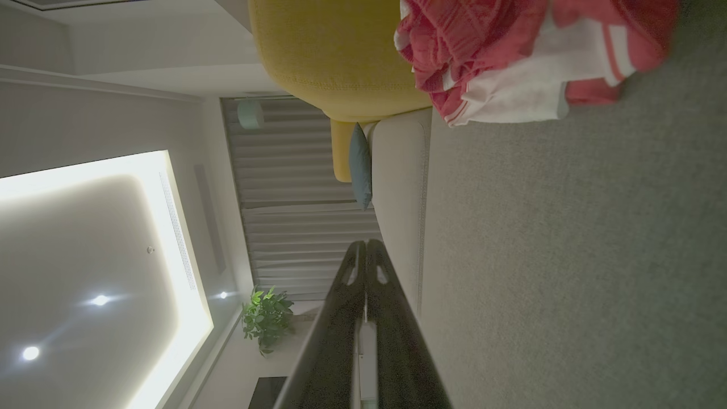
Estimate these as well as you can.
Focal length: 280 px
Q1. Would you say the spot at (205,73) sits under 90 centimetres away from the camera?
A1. no

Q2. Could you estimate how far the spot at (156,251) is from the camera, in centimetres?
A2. approximately 285.4 centimetres

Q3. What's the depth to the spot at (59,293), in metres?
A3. approximately 1.848 metres

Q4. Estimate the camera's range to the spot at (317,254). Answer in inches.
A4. approximately 166.8 inches

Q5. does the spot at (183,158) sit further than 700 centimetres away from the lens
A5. no

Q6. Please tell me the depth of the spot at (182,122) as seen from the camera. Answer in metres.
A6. approximately 3.158 metres

